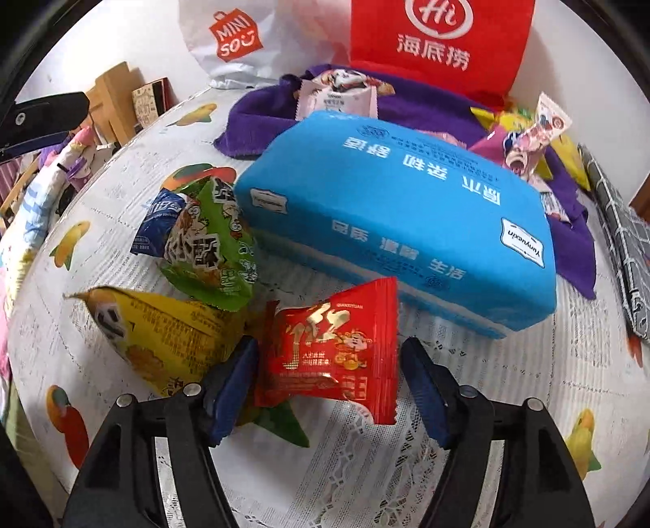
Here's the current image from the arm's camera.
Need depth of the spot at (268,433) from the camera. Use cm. 9.8 cm
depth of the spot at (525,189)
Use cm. 10.2 cm
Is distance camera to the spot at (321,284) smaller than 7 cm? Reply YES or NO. NO
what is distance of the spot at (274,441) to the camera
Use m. 0.096 m
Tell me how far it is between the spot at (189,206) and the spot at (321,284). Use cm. 8.1 cm
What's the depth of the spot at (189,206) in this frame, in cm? 10.1 cm
